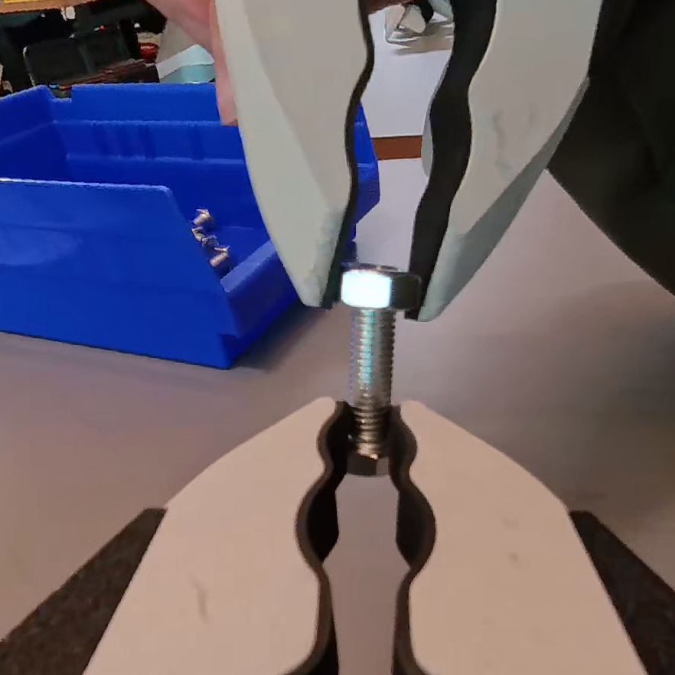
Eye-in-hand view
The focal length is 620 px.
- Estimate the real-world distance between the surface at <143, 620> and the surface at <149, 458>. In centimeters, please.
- Straight line: 23.2 cm.
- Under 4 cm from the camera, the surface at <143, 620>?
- No
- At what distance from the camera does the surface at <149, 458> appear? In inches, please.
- Depth: 11.5 in.
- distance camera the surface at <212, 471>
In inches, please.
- The camera is 4.0 in from the surface at <212, 471>.
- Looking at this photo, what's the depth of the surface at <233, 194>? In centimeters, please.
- 52.0 cm from the camera.
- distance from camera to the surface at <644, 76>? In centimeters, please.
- Close to 20.8 cm.
